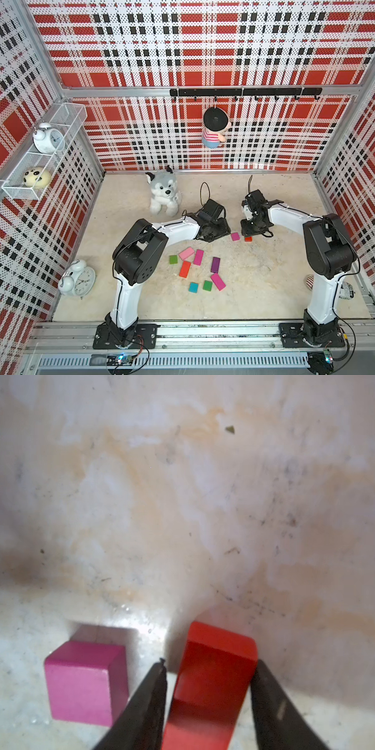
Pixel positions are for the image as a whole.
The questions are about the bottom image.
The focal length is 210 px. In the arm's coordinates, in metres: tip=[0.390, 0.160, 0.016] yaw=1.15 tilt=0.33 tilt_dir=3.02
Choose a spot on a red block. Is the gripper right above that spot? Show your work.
Red block: pixel (215, 700)
Where the gripper would land: (205, 680)
Error right in the image ≈ 0.005 m
Error up in the image ≈ -0.003 m
Image right, in the arm's axes = (cos(yaw), sin(yaw)) = (cos(1.15), sin(1.15)) = (0.408, 0.913)
Image up, in the arm's axes = (-sin(yaw), cos(yaw)) = (-0.913, 0.408)
Move = error right * image right + error up * image up = 0.005 * (0.408, 0.913) + (-0.003) * (-0.913, 0.408) = (0.005, 0.003) m
Goal = tip + move = (0.390, 0.160) + (0.005, 0.003) = (0.395, 0.163) m
Distance to move = sqrt(0.005^2 + 0.003^2) = 0.006 m
Lined up (within 0.02 m)? 0.006 < 0.02, so yes
